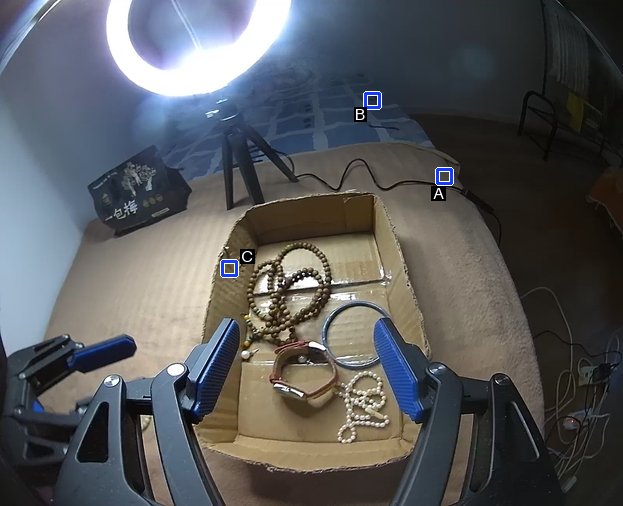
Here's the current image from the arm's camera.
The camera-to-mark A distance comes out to 35.1 cm.
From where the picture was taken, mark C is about 25.3 cm away.
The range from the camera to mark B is 68.5 cm.
